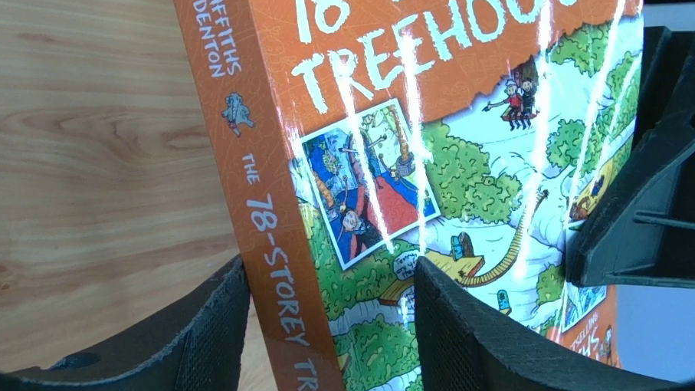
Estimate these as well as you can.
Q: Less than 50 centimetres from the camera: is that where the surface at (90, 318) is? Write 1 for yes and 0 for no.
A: 1
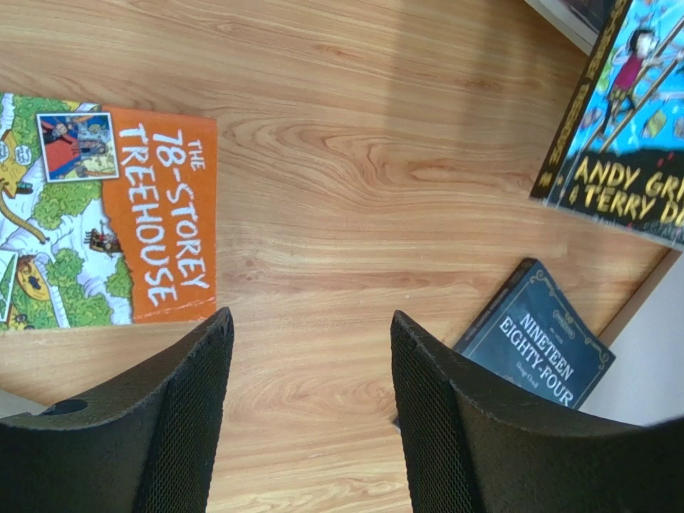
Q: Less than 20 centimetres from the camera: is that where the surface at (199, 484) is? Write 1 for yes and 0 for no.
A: 1
